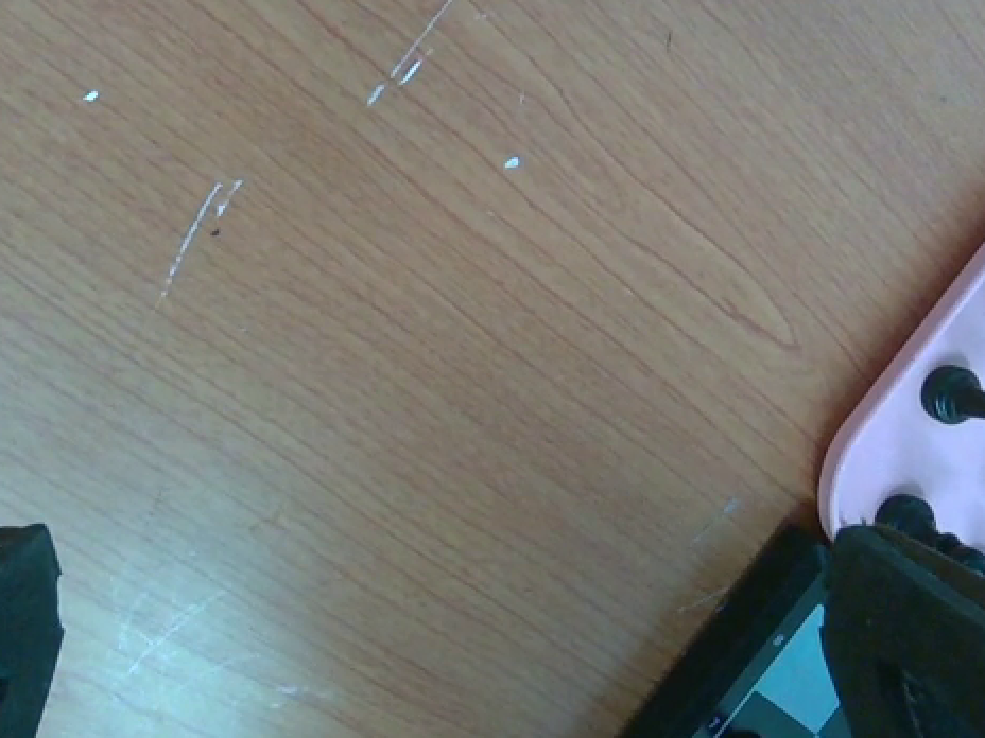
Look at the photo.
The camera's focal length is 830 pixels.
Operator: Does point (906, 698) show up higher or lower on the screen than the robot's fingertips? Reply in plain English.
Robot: In the picture, point (906, 698) appears lower than the robot's fingertips.
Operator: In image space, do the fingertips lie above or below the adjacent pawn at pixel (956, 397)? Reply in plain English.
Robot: In the photo, the fingertips are below the adjacent pawn at pixel (956, 397).
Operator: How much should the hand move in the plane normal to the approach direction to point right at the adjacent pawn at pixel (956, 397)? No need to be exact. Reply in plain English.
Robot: The alignment correction needed for the adjacent pawn at pixel (956, 397) in the gripper's own frame is 6 inches to the right and 3 inches down.
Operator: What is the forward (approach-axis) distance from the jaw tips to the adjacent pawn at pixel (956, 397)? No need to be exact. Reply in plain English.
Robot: The forward offset of the adjacent pawn at pixel (956, 397) from the gripper's fingertips along the gripper's pointing direction is 6 inches.
